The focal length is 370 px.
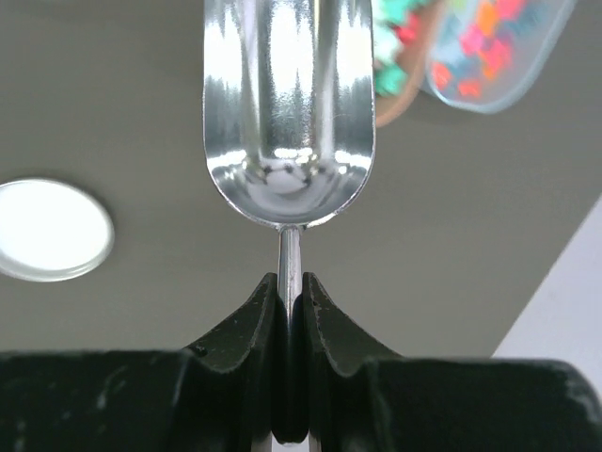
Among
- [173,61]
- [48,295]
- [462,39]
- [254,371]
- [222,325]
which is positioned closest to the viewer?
[254,371]

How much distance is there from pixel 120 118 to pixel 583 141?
46.0 centimetres

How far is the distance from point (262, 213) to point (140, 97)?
0.567ft

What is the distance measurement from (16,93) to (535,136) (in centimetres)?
43.9

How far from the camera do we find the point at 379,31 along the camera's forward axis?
236 mm

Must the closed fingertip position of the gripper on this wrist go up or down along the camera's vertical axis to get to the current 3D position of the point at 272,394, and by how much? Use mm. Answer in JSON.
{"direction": "down", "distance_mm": 24}

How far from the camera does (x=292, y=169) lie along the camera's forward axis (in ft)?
0.37

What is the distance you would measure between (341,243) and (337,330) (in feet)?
0.93

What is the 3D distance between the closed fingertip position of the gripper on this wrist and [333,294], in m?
0.27

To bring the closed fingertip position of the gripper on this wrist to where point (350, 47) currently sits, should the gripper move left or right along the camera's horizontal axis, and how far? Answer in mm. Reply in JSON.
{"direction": "right", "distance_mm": 19}

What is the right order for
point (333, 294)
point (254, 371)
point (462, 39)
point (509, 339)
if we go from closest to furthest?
point (254, 371) → point (462, 39) → point (333, 294) → point (509, 339)

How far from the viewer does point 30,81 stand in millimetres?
216

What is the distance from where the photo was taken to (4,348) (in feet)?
1.03

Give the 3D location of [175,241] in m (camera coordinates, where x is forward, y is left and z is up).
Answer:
(0.309, 0.105, -0.010)

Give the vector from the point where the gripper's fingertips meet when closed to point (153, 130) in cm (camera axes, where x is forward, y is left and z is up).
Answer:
(10.5, 9.8, 8.8)

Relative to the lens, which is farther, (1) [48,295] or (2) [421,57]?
(1) [48,295]

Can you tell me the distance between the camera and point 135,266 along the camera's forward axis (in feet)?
1.02

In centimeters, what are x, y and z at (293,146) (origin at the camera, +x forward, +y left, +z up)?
(11.2, 0.2, 2.5)

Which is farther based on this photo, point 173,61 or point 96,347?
point 96,347

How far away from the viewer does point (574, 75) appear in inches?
13.58

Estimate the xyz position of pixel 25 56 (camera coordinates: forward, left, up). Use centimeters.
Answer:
(20.9, 15.8, 9.9)

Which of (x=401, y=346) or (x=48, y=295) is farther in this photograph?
(x=401, y=346)

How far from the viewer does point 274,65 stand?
0.355 ft

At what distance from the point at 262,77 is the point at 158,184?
7.60 inches

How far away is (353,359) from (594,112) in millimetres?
454

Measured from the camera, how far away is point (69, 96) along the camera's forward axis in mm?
226

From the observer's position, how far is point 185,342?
379mm
